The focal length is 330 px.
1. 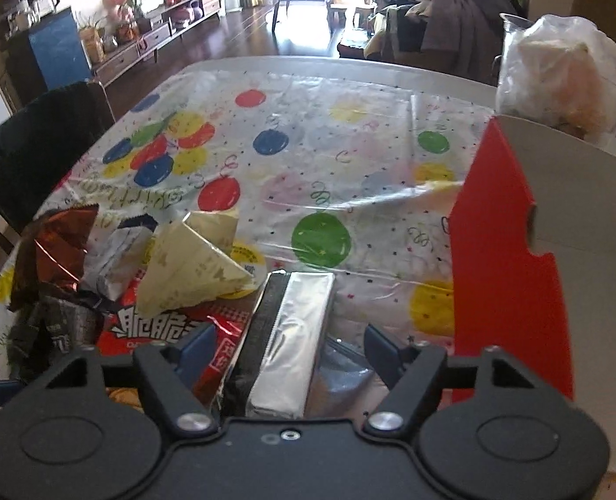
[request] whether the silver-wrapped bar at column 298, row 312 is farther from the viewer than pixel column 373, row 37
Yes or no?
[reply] no
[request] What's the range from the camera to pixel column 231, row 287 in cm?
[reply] 18.0 cm
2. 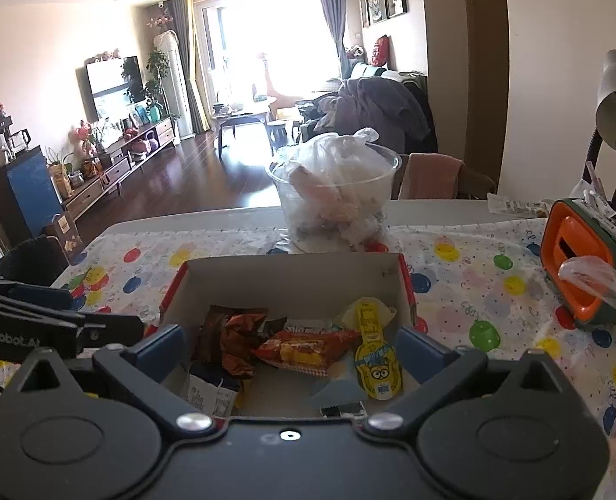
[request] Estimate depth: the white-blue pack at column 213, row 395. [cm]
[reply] 31.1 cm
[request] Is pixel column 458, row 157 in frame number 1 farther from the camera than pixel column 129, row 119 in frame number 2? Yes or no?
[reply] no
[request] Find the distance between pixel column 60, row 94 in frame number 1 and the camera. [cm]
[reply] 43.6 cm
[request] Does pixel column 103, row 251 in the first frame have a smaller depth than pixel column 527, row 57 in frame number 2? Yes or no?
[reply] yes
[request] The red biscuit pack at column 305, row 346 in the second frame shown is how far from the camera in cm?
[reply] 32.0 cm
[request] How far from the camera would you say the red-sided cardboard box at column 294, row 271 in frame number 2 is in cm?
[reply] 40.7 cm
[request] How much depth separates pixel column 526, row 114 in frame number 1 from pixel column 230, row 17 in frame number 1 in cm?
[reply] 311.6 cm
